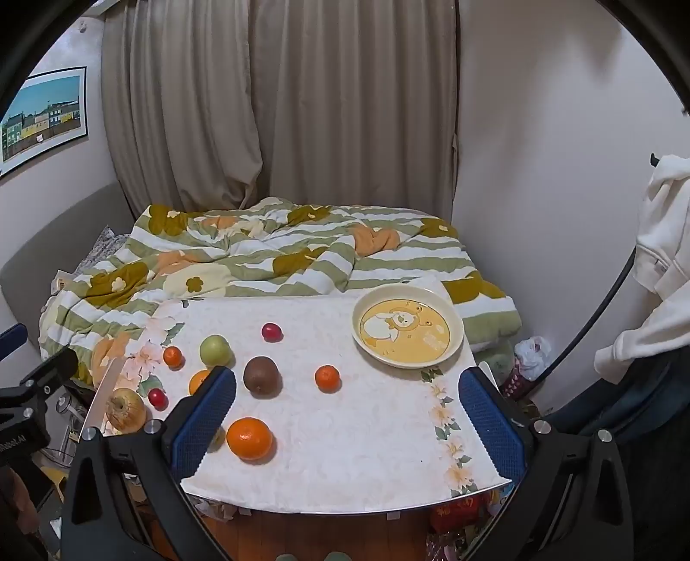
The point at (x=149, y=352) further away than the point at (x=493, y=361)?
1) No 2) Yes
1
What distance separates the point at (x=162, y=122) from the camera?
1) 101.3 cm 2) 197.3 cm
1
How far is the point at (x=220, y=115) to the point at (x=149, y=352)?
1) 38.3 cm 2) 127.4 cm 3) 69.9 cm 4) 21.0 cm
2
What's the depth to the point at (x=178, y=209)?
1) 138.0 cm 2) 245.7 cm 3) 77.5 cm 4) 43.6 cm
1
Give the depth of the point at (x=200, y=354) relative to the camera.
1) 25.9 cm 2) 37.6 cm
2
